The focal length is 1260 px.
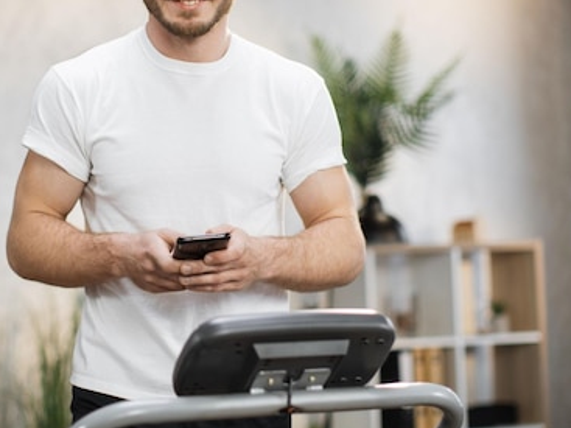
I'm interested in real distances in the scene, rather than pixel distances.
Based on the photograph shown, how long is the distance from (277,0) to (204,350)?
163 inches

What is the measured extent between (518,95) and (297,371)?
455 centimetres

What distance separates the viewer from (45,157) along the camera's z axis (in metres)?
1.99

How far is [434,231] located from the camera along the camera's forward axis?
5770 millimetres

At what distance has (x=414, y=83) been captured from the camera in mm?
5773

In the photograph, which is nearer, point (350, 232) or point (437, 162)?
point (350, 232)

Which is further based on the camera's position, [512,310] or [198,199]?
[512,310]

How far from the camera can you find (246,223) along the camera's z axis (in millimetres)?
2009

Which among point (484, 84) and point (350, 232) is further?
point (484, 84)

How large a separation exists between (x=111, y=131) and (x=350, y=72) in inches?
136

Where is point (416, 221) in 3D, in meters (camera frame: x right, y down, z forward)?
(0.59, 0.03, 5.74)

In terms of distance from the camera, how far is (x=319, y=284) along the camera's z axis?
202 centimetres

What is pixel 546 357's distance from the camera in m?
5.88

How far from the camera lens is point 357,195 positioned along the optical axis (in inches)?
222

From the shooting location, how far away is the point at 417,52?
5.80m

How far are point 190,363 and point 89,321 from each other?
1.44 feet

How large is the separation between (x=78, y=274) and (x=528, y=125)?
14.4ft

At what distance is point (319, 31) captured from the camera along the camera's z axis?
18.4ft

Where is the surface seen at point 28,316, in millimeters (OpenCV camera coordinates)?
(-1040, 417, 5071)

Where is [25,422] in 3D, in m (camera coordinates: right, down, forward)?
(-1.04, 0.84, 5.04)

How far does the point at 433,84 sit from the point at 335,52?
1.51 ft
